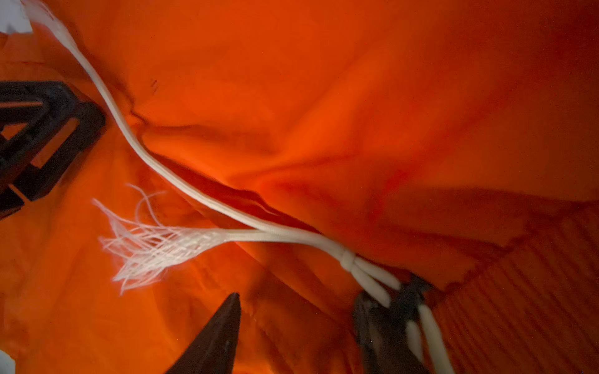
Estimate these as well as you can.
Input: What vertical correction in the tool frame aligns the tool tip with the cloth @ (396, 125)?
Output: up by 6.9 centimetres
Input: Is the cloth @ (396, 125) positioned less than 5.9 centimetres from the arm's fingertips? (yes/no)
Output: no
